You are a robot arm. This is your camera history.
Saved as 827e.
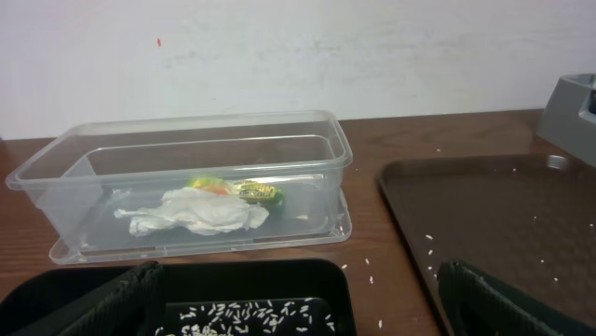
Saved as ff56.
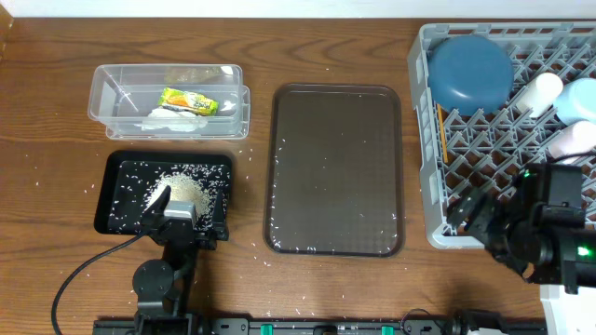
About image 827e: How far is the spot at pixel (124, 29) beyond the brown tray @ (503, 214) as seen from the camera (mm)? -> 143 millimeters
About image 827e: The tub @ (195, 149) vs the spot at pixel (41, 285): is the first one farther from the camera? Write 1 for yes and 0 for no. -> 1
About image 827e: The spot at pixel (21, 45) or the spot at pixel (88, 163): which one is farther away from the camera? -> the spot at pixel (21, 45)
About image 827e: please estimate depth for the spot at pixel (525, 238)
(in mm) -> 321 millimeters
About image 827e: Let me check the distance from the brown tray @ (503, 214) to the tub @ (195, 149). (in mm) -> 385 millimeters
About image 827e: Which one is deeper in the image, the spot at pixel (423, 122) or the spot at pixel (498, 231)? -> the spot at pixel (423, 122)
